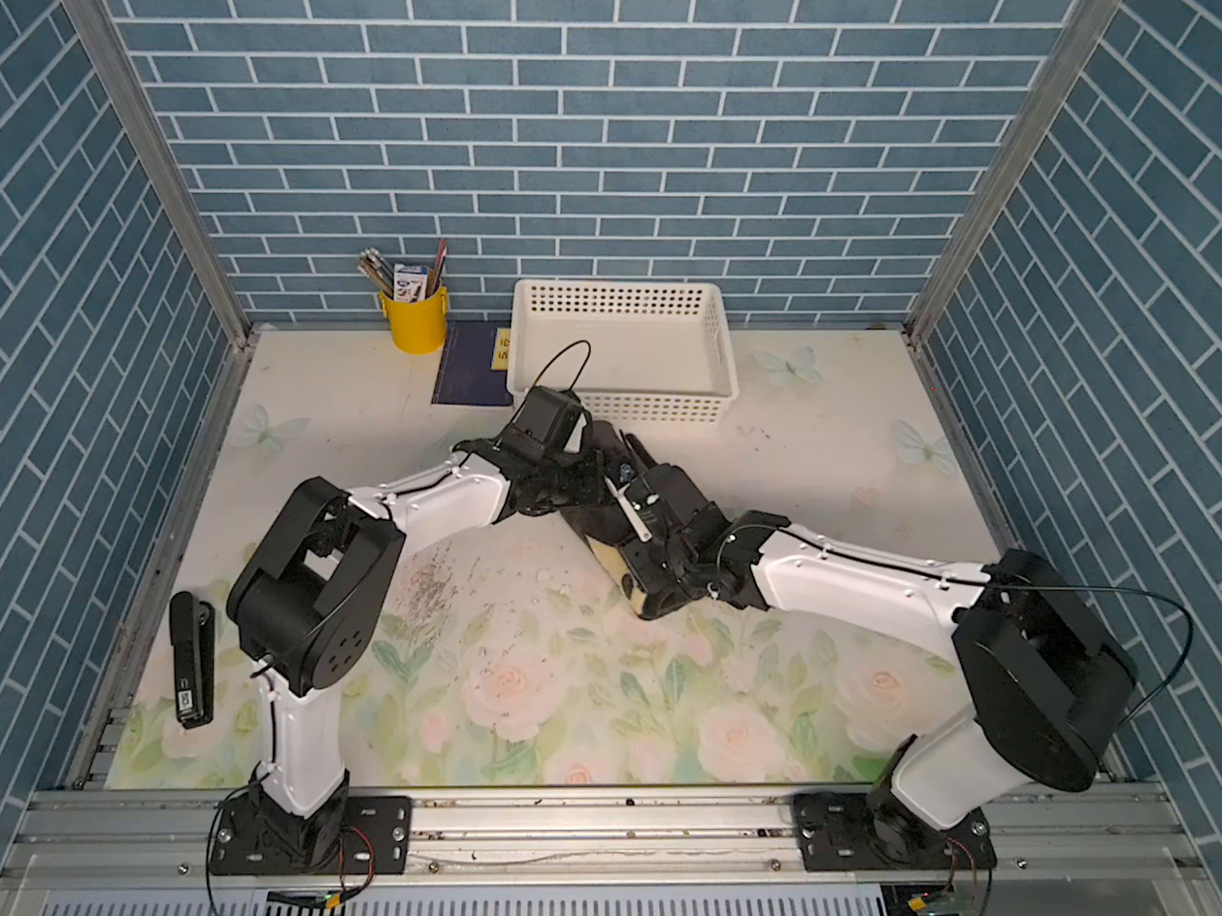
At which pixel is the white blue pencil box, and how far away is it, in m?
(411, 281), 1.070 m
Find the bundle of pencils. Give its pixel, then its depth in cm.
(370, 262), 107.4 cm
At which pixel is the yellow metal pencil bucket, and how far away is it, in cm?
(417, 327), 116.5 cm
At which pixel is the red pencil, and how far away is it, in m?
(442, 251), 1.128 m
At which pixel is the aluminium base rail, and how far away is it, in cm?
(701, 875), 73.2 cm
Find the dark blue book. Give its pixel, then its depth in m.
(469, 343), 1.197 m
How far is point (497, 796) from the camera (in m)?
0.782
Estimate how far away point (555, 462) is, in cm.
81.9
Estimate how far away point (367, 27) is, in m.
0.878
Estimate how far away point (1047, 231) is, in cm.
96.0
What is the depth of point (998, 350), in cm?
105.8
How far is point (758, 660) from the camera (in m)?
0.877
